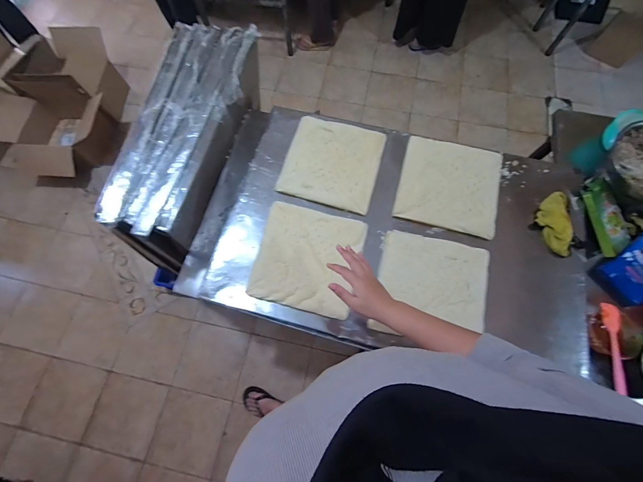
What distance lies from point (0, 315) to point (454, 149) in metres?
2.139

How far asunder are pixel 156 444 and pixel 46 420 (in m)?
0.506

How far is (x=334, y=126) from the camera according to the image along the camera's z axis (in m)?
0.811

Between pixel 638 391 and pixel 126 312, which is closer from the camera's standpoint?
pixel 638 391

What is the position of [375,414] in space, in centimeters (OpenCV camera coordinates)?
(3.7, 12.0, 19.7)

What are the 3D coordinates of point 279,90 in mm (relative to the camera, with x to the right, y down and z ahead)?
(-272, -974, 1837)

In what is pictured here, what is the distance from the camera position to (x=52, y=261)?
1.518 metres

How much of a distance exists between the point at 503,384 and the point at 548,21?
266.9cm

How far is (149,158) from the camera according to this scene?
0.648 meters

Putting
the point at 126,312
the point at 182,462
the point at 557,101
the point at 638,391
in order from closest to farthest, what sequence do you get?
the point at 638,391, the point at 182,462, the point at 126,312, the point at 557,101

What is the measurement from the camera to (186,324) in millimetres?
1359

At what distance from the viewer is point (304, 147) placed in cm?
79.2

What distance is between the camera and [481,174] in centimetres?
75.1

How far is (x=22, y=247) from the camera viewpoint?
1556 mm

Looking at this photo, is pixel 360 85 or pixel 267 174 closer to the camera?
pixel 267 174

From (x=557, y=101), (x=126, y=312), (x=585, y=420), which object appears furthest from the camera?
(x=557, y=101)

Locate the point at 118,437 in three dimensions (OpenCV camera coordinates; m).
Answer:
(-0.865, 0.841, 1.216)

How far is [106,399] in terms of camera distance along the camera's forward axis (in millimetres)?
1273

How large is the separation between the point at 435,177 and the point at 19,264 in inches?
81.75

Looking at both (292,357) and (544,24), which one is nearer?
(292,357)

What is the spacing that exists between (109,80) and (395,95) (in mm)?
1718

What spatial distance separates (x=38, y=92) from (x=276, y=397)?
77.72 inches

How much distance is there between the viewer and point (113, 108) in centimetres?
167.7
